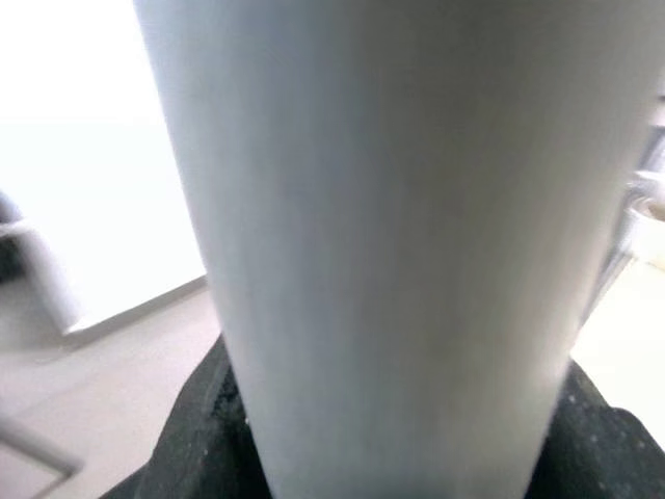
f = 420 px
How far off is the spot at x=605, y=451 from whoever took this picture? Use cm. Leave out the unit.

5.9

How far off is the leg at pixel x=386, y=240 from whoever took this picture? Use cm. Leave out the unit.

4.6

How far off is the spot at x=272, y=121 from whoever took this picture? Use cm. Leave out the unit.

4.2

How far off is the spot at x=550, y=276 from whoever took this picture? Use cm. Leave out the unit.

5.1

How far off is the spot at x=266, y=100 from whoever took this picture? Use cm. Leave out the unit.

4.1

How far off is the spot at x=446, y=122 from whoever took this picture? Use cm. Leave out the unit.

4.1

